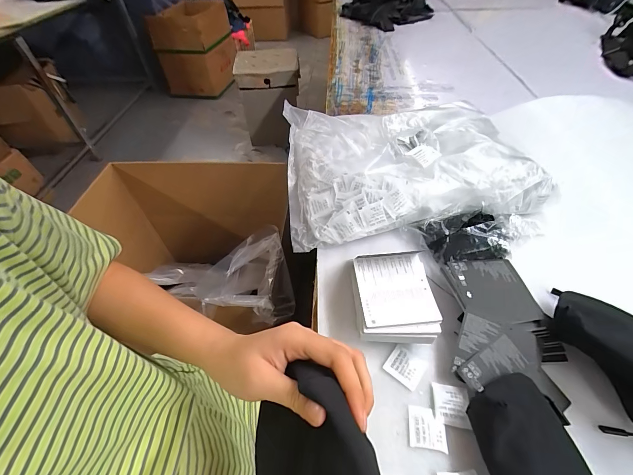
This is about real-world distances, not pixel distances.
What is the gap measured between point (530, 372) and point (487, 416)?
0.323 ft

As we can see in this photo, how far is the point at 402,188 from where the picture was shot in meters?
0.491

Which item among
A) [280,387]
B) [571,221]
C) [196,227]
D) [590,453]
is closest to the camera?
[280,387]

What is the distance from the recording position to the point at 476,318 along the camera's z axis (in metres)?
0.379

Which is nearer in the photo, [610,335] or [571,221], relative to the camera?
[610,335]

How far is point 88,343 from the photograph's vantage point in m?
0.214

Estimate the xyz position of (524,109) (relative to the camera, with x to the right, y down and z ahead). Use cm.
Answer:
(55.7, -34.3, 80.1)

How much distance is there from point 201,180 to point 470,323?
0.938 m

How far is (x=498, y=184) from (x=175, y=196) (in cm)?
100.7

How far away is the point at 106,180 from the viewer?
102.5cm

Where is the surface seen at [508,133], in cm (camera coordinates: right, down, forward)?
(54.6, -29.5, 84.8)

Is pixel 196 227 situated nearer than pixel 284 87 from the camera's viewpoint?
Yes

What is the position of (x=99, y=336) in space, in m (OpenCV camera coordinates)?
(-0.163, 0.075, 0.225)

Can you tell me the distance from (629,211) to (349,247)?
3.095 ft

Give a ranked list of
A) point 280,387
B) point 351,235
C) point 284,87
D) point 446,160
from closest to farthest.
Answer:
point 280,387 < point 351,235 < point 446,160 < point 284,87

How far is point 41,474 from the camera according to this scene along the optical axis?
175 millimetres

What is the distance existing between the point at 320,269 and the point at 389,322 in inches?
6.17

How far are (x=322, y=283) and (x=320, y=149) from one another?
0.855 ft

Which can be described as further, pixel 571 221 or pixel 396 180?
pixel 571 221

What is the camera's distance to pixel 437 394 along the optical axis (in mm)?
350

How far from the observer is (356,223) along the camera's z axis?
488 millimetres

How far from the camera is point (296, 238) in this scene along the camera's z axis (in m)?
0.496

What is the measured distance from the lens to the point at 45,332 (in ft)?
0.626
